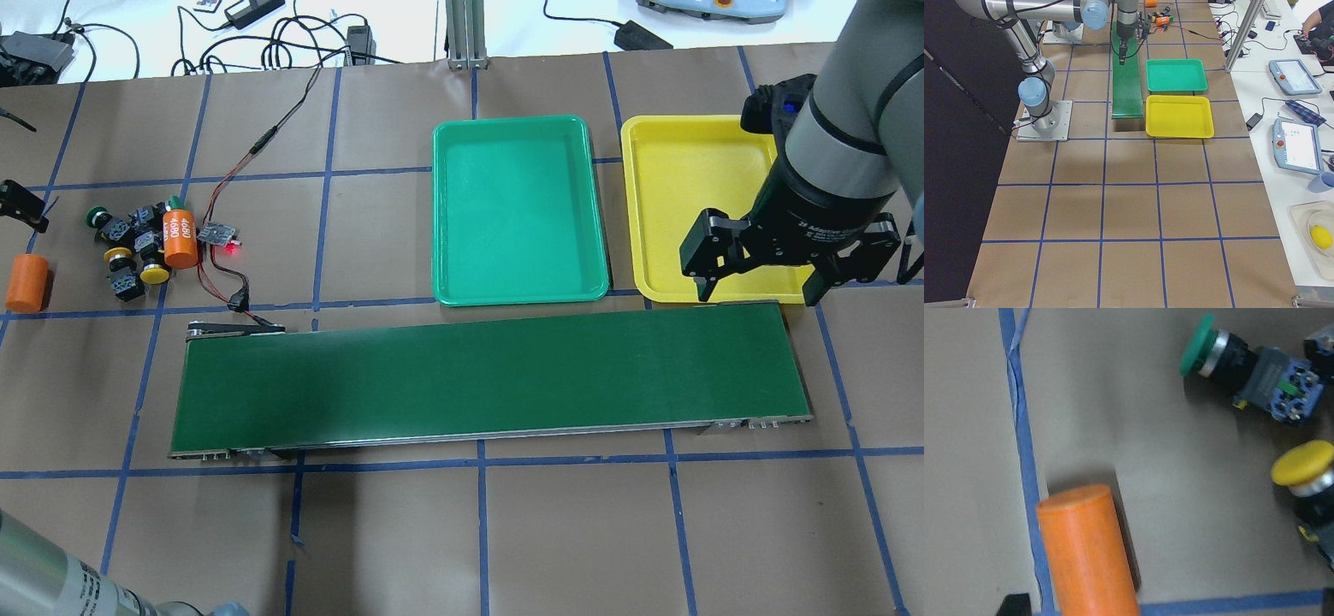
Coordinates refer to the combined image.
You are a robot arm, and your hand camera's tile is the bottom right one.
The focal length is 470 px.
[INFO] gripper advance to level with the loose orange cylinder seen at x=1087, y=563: 4 inches
